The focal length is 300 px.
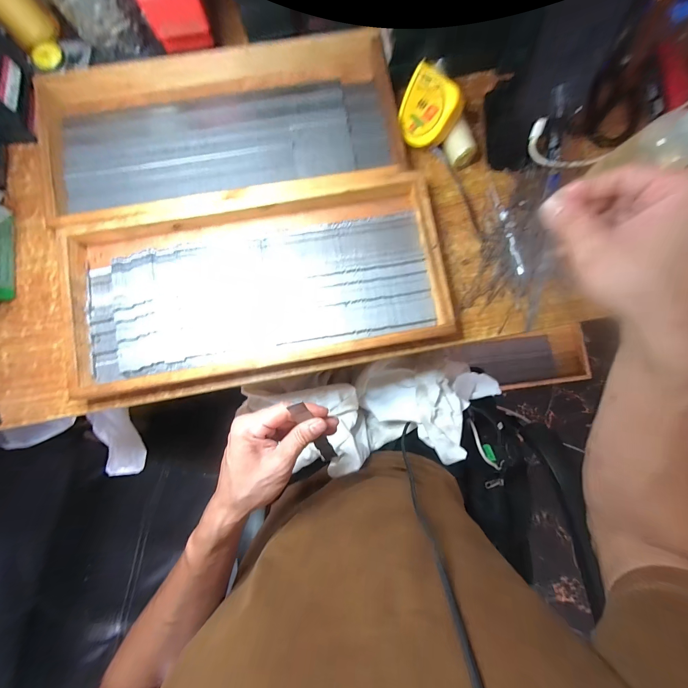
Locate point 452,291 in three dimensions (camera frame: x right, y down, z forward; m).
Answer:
(0.137, -0.066, 0.372)

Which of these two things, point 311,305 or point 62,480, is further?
point 62,480

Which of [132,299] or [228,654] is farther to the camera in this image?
[132,299]

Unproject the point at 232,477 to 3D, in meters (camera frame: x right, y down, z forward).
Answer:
(-0.106, 0.126, 0.279)

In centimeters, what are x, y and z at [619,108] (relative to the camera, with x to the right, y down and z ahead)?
(36.3, -31.1, 38.9)

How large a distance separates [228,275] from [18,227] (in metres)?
0.271

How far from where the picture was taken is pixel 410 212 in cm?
36.8

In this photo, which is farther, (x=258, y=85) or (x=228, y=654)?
(x=258, y=85)

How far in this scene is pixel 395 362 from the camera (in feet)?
1.670

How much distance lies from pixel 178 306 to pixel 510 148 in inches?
17.87

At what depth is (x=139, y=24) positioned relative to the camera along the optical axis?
359mm

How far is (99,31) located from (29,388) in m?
0.427

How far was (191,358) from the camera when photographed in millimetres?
352

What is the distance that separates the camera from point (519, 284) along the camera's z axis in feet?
1.214

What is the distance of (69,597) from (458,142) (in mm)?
1155

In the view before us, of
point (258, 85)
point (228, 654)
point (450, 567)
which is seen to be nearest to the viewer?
point (228, 654)

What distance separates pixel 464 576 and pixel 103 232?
51.4 cm

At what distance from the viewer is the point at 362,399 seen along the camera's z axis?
1.770 ft

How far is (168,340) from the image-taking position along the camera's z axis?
0.352 meters

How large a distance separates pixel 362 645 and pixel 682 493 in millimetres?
268

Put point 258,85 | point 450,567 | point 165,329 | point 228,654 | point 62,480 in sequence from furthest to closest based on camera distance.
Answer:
point 62,480 → point 258,85 → point 165,329 → point 450,567 → point 228,654

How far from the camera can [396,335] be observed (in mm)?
331

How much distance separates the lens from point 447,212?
1.234 feet
